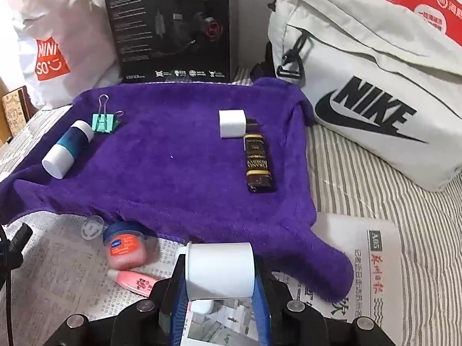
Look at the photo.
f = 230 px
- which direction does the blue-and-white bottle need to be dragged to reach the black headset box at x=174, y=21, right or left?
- Right.
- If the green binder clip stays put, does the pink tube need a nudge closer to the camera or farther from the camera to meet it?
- Farther.
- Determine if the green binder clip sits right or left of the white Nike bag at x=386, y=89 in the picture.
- Left.
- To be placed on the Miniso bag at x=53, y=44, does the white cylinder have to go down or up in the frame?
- Up.
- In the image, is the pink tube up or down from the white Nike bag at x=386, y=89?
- Down.
